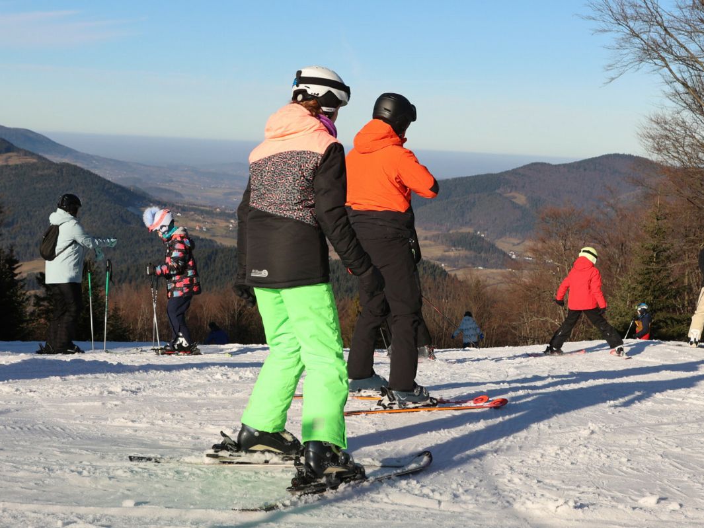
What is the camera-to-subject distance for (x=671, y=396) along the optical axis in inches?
290

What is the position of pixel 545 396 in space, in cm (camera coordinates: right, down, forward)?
(177, 121, 693)

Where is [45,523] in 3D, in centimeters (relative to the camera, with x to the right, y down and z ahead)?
(-117, 99, 289)

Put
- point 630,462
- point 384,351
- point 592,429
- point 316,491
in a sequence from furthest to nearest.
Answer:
point 384,351 → point 592,429 → point 630,462 → point 316,491

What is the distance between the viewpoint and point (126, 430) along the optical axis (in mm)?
4899

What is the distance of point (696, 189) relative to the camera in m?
32.2

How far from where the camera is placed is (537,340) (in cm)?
5224

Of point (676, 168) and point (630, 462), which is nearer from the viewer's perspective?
point (630, 462)

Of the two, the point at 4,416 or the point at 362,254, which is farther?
the point at 4,416

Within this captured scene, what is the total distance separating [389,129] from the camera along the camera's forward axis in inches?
217

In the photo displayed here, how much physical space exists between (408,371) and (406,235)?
100 centimetres

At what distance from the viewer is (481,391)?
7.05 metres

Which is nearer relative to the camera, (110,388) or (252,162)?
(252,162)

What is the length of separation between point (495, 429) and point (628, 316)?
93.5ft

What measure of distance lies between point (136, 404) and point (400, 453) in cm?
242

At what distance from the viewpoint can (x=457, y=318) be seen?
61.2 meters

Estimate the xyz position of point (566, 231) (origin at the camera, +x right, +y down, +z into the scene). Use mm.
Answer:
(16959, -2559, 59542)

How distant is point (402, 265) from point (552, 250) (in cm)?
5418

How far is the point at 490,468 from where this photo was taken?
13.8 ft

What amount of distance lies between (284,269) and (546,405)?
12.0ft

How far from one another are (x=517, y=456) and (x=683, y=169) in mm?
30817

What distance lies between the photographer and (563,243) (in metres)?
58.0

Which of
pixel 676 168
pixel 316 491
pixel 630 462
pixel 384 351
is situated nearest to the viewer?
pixel 316 491
